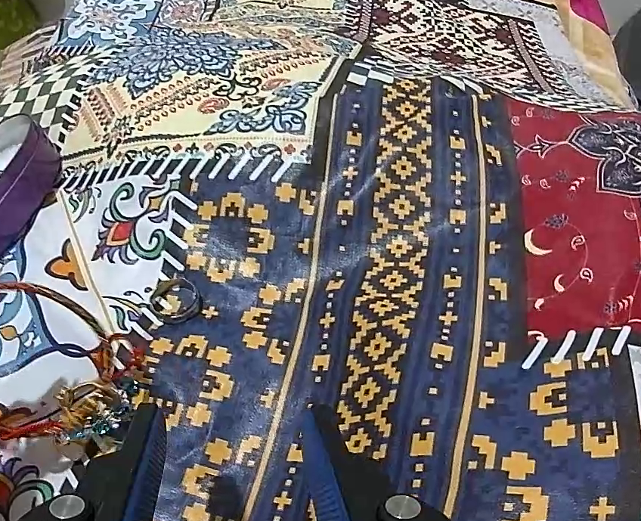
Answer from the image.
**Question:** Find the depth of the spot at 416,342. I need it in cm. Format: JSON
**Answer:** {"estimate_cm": 15.5}

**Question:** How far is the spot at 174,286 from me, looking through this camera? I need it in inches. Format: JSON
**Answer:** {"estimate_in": 8.0}

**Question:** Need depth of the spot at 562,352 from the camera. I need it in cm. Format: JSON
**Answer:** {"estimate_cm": 13.2}

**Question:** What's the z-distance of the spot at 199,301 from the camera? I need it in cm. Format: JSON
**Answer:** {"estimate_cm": 19.7}

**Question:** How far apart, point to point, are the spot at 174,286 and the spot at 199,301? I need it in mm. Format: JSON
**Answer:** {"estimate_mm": 15}

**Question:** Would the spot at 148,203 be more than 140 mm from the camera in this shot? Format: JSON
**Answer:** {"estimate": true}

